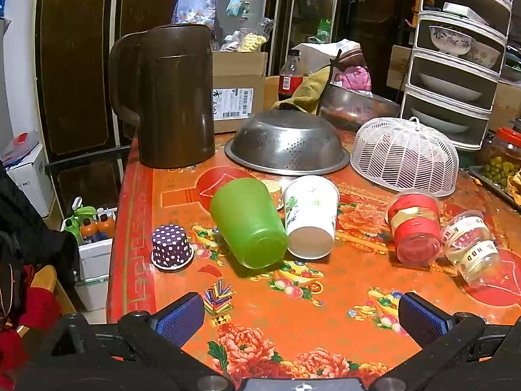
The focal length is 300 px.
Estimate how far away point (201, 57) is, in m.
0.44
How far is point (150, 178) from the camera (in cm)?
46.0
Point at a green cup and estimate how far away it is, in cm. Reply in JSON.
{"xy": [247, 222], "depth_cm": 29.0}
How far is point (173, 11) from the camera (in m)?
0.75
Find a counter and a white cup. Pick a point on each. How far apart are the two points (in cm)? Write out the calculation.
Counter: pixel (341, 286), depth ≈ 31.1 cm
White cup: pixel (311, 216), depth ≈ 31.2 cm
Offset in the image plane ≈ 8.0 cm
Depth offset = 31.2 − 31.1 = 0.1 cm
Total distance = √(offset in the image plane² + depth offset²) = √(8.0² + 0.1²) = 8.0 cm
